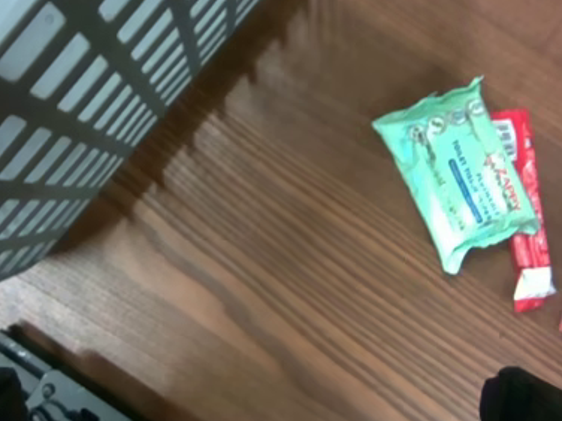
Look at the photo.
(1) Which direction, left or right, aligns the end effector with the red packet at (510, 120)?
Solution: Right
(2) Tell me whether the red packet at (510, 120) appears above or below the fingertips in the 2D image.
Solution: Above
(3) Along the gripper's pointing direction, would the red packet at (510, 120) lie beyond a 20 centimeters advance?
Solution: Yes
